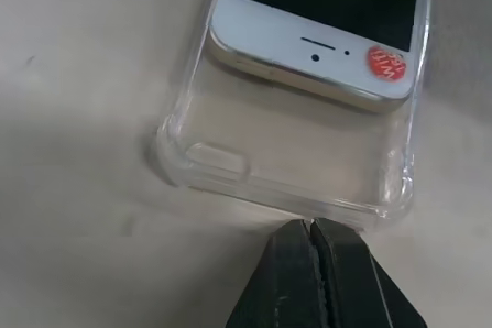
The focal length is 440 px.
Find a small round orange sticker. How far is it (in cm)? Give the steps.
Position in the image: (389, 67)
Opposite edges: (367, 57), (405, 73)
Span in the image = √((405 - 367)² + (73 - 57)²) = 41 px
Real span ≈ 1.1 cm
Distance = focal length · real span / span in the image = 440 · 1.1 / 41 = 11.8 cm
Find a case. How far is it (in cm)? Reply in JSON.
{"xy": [240, 135], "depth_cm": 10.6}
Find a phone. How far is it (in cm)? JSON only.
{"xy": [328, 25], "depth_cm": 11.1}
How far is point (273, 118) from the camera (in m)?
0.11
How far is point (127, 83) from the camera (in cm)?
10.5
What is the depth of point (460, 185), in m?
0.12
